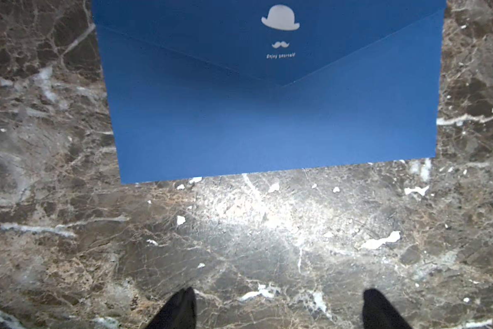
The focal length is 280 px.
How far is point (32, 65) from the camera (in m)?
0.17
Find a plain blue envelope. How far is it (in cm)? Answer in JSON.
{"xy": [288, 78], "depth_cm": 17.7}
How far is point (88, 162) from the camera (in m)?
0.18
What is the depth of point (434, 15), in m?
0.18
